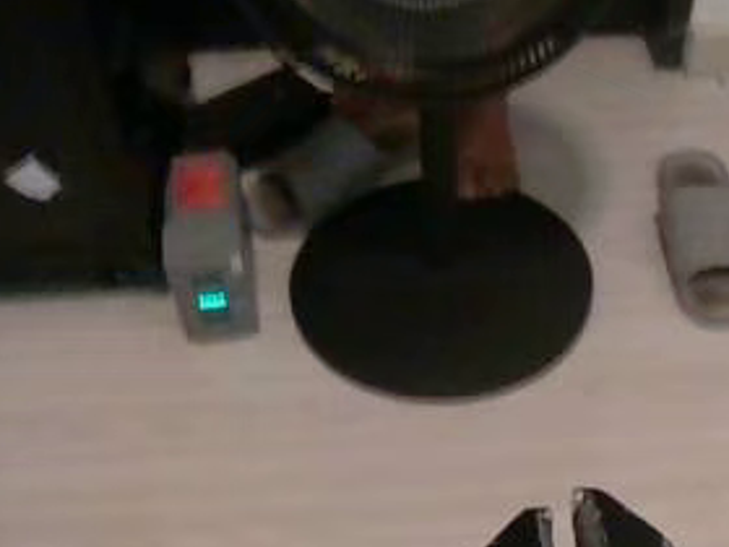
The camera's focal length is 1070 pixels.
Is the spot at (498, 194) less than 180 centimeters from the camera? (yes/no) yes
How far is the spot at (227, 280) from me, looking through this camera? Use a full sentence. The depth of the spot at (227, 280) is 105.2 centimeters.
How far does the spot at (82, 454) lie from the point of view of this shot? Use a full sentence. Relative to the camera, the spot at (82, 454) sits at a depth of 101.9 centimeters.
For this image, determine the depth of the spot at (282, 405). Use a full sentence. The distance between the lens and the spot at (282, 405) is 104.2 centimeters.
